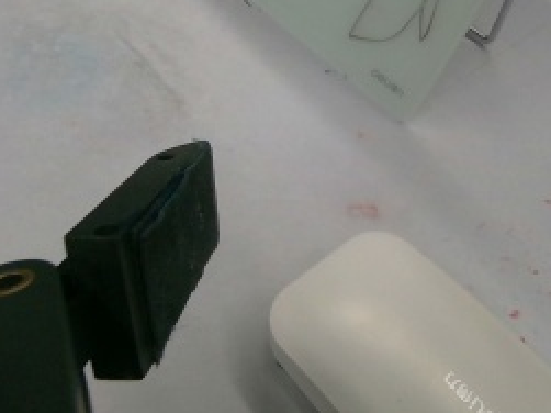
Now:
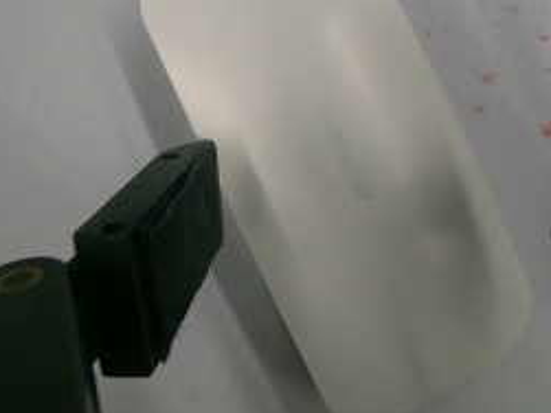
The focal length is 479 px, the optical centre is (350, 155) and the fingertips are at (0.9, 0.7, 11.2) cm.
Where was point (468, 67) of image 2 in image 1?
[499, 309]
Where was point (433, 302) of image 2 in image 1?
out of view
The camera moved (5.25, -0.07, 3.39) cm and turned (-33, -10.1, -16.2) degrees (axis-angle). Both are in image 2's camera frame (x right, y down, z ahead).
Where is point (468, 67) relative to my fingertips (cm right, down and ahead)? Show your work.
Match in image 1: (499, 309)
Lens distortion: small
Corrected for the turn = (499, 309) rotated by (33, 10.1, 16.2) degrees = (579, 79)
Disparity in x = 579 - 468 = 111 px
Pixels from centre = 579 - 350 = 229 px
Depth = (focal length * move right - pixels from centre * move ahead) / disparity = (479 * 5.25 - 229 * 3.39) / 111 = (2514.75 - 776.31) / 111 = 1738.44 / 111 = 15.7 cm
Right of the camera = (x - centre x) * depth / focal length = (468 - 350) * 15.7 / 479 = 3.9 cm
Down from the camera = (y - centre y) * depth / focal length = (67 - 155) * 15.7 / 479 = -2.9 cm
From the fingertips = (right, down, depth) - fingertips = (3.9, -2.9, 15.7) - (0.9, 0.7, 11.2) = (3.0, -3.6, 4.5) cm
Would closing now pinch that exact spot? no
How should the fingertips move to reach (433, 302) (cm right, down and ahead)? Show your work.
Match in image 1: out of view, so can't triangulate
Depth by eye ~ 11.9 cm
Right of the camera = (x - centre x) * depth / focal length = (433 - 350) * 11.9 / 479 = 2.1 cm
Down from the camera = (y - centre y) * depth / focal length = (302 - 155) * 11.9 / 479 = 3.7 cm
From the fingertips = (right, down, depth) - fingertips = (2.1, 3.7, 11.9) - (0.9, 0.7, 11.2) = (1.2, 3.0, 0.7) cm
Would closing now pinch that exact spot? no
